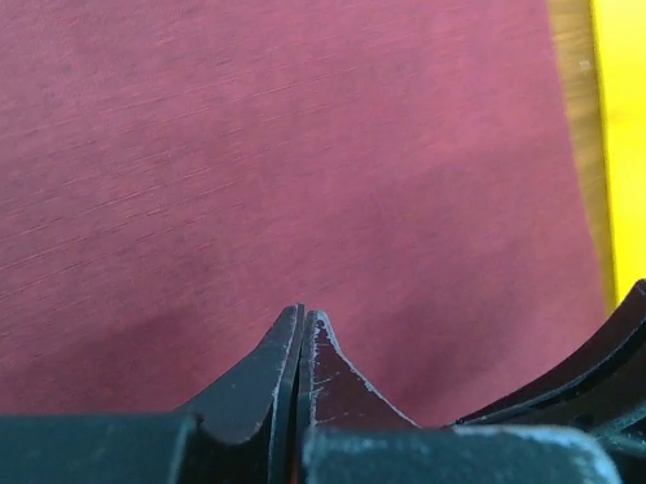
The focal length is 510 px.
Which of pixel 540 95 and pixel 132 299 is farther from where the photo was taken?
pixel 540 95

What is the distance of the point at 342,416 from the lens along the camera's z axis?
7.5 centimetres

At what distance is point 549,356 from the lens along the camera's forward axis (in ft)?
1.04

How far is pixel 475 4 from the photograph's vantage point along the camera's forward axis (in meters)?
0.26

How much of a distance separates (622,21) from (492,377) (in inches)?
9.45

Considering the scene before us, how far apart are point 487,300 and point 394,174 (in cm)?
9.7

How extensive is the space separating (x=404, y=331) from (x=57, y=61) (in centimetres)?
17.8

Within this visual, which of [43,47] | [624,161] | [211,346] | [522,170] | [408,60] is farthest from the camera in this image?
[624,161]

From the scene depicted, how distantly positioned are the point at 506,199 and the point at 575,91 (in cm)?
10.3

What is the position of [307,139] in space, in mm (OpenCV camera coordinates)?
(-6, -42, 206)

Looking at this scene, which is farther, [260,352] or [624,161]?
[624,161]

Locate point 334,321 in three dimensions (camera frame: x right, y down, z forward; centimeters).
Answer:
(0.5, 3.4, 21.7)

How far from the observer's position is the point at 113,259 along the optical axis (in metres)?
0.17

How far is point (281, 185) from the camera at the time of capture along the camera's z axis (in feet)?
0.66

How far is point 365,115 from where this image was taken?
0.22 metres

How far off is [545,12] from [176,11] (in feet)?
0.77

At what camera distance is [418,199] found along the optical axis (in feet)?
0.80

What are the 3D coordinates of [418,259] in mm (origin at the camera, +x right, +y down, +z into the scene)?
(47, 8, 245)

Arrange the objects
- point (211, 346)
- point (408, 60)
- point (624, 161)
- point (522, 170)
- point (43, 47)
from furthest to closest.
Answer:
point (624, 161), point (522, 170), point (408, 60), point (211, 346), point (43, 47)

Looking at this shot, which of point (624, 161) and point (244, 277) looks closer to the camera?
point (244, 277)

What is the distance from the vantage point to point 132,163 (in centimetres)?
16.7

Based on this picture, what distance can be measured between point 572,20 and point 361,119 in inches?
7.70

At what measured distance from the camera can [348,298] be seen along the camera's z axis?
8.72 inches
